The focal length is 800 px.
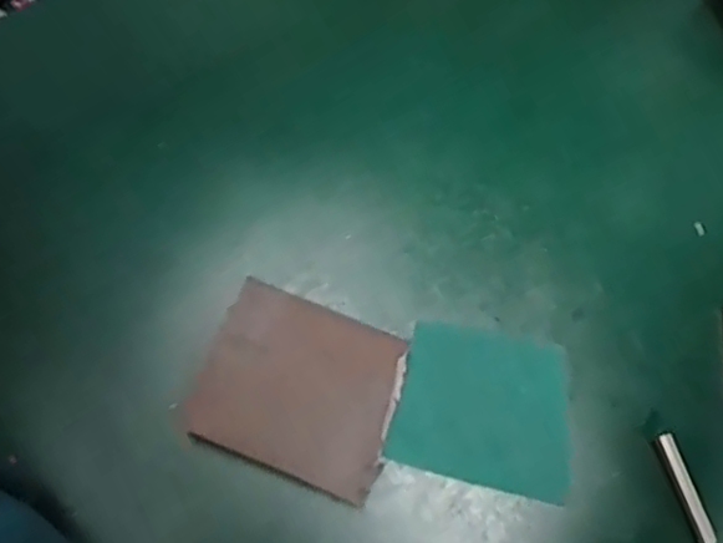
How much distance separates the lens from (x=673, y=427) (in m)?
0.36

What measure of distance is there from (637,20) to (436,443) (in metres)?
0.26

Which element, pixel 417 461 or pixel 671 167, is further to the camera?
pixel 671 167

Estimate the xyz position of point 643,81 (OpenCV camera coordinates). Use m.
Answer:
(0.154, -0.103, 0.439)

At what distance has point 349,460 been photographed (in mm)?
322

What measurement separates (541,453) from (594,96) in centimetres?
20.5

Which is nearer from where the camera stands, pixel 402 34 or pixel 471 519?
pixel 471 519

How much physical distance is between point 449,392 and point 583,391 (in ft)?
0.19

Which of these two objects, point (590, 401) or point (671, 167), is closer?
point (590, 401)

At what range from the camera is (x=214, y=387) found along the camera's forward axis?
0.33 m

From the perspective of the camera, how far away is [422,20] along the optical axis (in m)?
0.45

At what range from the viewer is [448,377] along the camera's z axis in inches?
14.07

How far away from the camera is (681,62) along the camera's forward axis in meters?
0.43

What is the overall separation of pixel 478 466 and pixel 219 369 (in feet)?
0.39

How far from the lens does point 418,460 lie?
0.35m

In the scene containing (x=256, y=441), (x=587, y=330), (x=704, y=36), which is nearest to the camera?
(x=256, y=441)

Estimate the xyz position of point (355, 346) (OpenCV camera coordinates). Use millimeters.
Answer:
(-3, 31, 333)

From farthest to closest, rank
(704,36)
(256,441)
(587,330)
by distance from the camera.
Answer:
(704,36), (587,330), (256,441)

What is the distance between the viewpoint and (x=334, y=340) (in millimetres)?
335

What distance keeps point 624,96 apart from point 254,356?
0.829 ft

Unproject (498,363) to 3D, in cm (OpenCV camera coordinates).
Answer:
(6.1, 4.1, 35.9)

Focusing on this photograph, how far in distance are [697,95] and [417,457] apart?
0.25m

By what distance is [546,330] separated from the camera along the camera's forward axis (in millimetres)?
363
